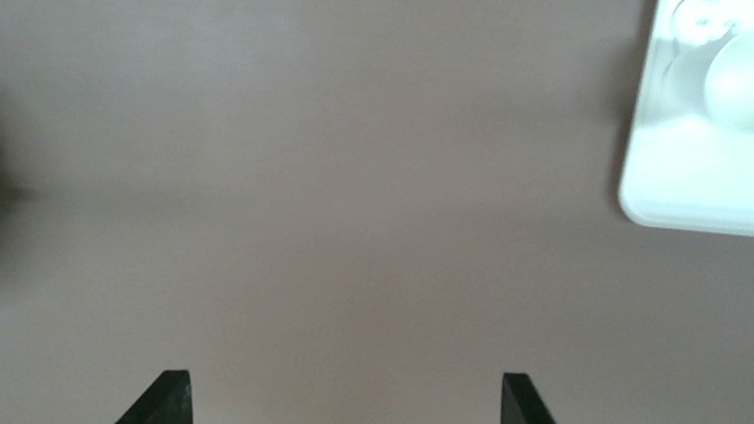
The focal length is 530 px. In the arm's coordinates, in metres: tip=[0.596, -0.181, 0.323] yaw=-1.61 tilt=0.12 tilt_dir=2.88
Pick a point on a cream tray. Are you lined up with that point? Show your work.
Cream tray: pixel (700, 190)
Spot straight below the gripper: (377, 195)
Offset right in the image ≈ 0.289 m
Offset up in the image ≈ 0.002 m
Image right, in the arm's axes = (cos(yaw), sin(yaw)) = (cos(-1.61), sin(-1.61)) = (-0.039, -0.999)
Image up, in the arm's axes = (-sin(yaw), cos(yaw)) = (0.999, -0.039)
Move = offset right * image right + offset up * image up = 0.289 * (-0.039, -0.999) + 0.002 * (0.999, -0.039) = (-0.009, -0.289) m
Target = tip + move = (0.596, -0.181) + (-0.009, -0.289) = (0.587, -0.470) m
Length of the move = sqrt((-0.009)^2 + (-0.289)^2) = 0.289 m
Lined up (within 0.02 m)? 0.289 >= 0.02, so no
